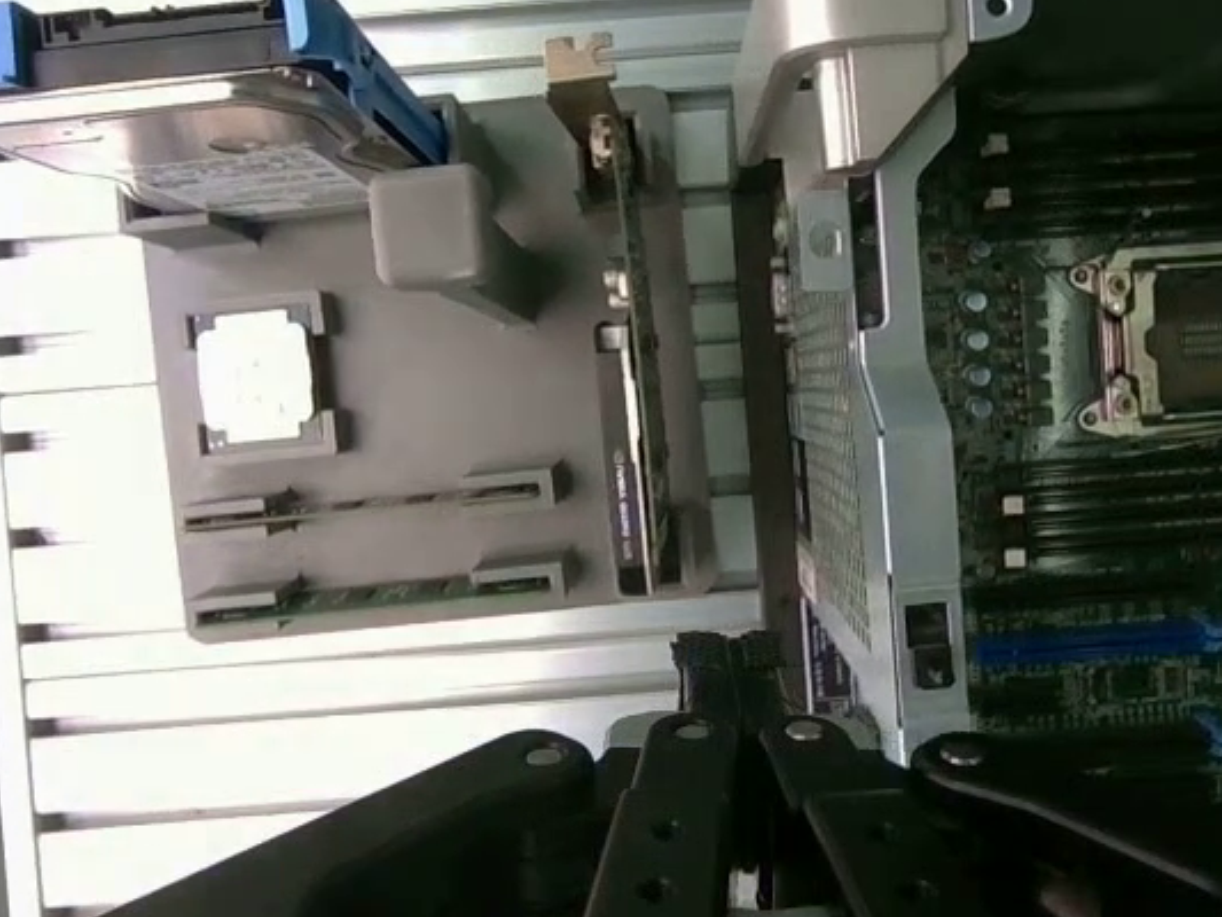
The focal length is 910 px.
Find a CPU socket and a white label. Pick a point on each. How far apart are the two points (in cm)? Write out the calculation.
CPU socket: at (1204, 349), depth ~ 35.4 cm
White label: at (273, 179), depth ~ 29.3 cm
Offset in the image plane ~ 34.4 cm
Depth offset = 35.4 - 29.3 = 6.1 cm
Straight-line distance = sqrt(offset in the image plane**2 + depth offset**2) = sqrt(34.4**2 + 6.1**2) = 34.9 cm
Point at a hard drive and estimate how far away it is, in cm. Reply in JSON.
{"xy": [257, 111], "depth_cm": 23.1}
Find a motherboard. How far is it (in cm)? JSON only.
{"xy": [1170, 294], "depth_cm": 35.4}
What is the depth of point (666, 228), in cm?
36.8
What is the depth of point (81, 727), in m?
0.378
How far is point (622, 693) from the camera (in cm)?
37.7
